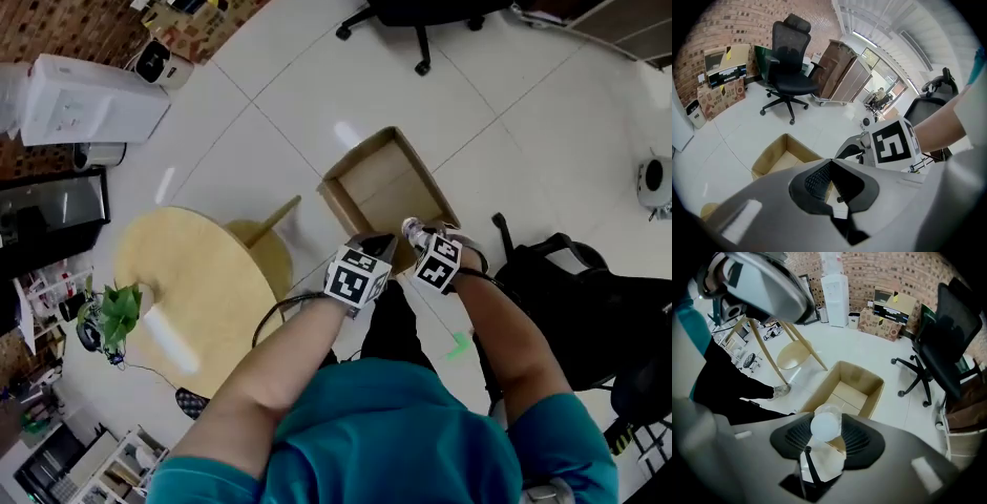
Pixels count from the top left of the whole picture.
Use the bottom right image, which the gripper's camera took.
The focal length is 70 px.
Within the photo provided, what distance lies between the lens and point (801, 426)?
68 mm

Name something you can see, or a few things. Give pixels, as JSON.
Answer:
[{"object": "clear bottle", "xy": [826, 426]}]

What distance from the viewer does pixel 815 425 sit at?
82 millimetres

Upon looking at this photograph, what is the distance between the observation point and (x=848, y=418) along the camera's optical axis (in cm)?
8.3

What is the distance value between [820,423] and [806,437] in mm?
28

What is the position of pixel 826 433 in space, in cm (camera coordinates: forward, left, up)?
(7.9, 0.2, -7.3)

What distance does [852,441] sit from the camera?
2.69 inches

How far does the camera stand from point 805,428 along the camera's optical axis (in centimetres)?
7.6

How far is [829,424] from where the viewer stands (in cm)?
8.3

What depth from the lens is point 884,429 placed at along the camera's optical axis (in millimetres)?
46

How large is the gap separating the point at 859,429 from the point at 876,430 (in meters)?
0.018

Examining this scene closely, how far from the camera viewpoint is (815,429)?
81 millimetres

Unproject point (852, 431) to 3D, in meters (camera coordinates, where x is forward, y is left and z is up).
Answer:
(0.069, -0.027, -0.064)
